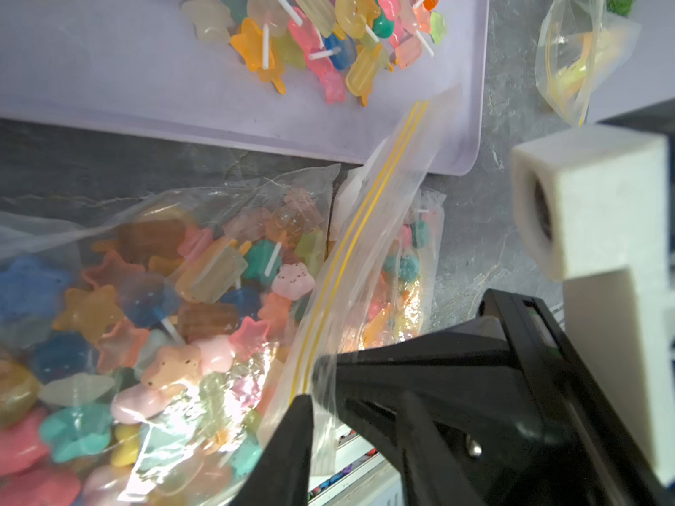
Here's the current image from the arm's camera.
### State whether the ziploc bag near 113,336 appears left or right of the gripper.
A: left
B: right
A

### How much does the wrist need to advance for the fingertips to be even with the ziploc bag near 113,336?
25 millimetres

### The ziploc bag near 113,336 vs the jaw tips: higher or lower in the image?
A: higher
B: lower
A

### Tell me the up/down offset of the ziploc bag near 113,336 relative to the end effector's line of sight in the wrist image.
8 millimetres up

